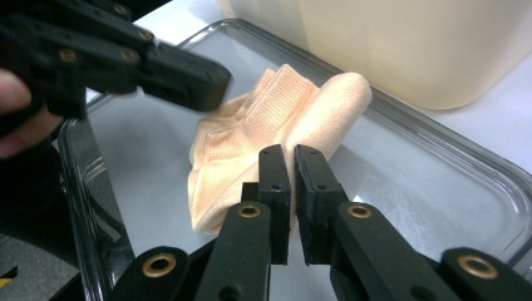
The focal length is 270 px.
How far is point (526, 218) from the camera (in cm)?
11.4
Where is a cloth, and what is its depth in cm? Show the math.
Location: (289, 114)
Edges: (203, 231), (306, 79)
Apparent size = sqrt((306 - 203)^2 + (231 - 79)^2) = 184 px
Physical size: about 8.3 cm
Distance = focal length * physical size / apparent size = 270 * 8.3 / 184 = 12.2 cm
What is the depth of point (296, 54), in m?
0.218
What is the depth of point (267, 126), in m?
0.134
